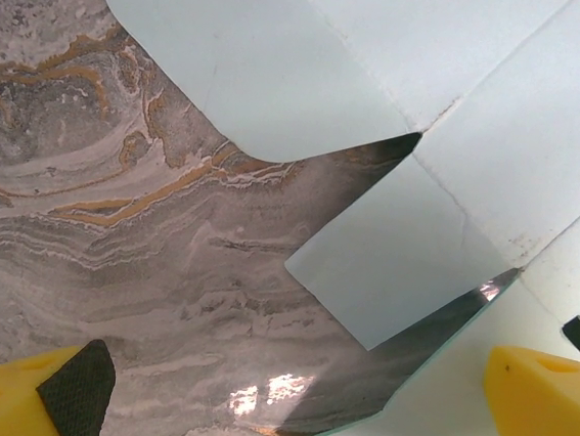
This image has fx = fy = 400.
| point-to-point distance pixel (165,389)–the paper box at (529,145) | 0.114 meters |
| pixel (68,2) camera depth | 0.101 meters |
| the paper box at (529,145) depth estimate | 0.094 meters |
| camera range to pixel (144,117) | 0.105 meters |
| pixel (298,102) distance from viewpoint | 0.099 meters |
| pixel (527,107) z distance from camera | 0.092 meters |
